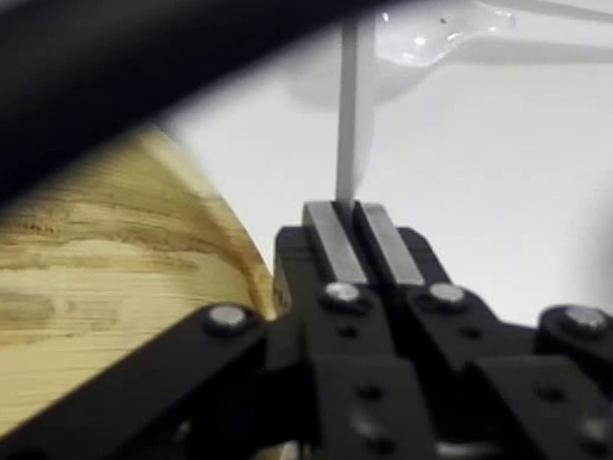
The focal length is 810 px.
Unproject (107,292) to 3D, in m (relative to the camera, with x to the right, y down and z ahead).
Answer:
(-0.069, 0.022, 0.278)

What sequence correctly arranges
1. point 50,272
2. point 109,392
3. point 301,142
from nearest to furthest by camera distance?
point 109,392 < point 50,272 < point 301,142

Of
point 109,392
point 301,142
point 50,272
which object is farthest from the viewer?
point 301,142

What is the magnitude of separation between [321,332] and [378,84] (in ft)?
0.626

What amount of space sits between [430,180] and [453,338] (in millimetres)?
191

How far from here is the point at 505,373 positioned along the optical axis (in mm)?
109

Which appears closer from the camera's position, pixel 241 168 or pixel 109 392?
pixel 109 392

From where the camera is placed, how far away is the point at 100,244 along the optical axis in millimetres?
274

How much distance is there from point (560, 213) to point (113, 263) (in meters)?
0.170

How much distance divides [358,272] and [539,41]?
0.649 ft

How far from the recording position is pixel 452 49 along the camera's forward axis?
0.297m

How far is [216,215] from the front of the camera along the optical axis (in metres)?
0.260

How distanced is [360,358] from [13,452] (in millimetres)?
44

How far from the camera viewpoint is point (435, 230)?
31.4cm

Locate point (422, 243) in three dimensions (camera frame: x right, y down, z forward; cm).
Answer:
(2.1, 0.2, 15.6)

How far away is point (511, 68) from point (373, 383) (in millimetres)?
231

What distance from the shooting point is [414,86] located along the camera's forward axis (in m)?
0.300

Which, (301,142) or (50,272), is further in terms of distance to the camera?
(301,142)

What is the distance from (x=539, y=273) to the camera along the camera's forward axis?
330mm

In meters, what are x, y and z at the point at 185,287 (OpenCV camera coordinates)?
(-0.042, 0.020, 0.283)

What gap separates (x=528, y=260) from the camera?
32.8 centimetres

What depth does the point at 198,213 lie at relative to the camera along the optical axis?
0.871 feet
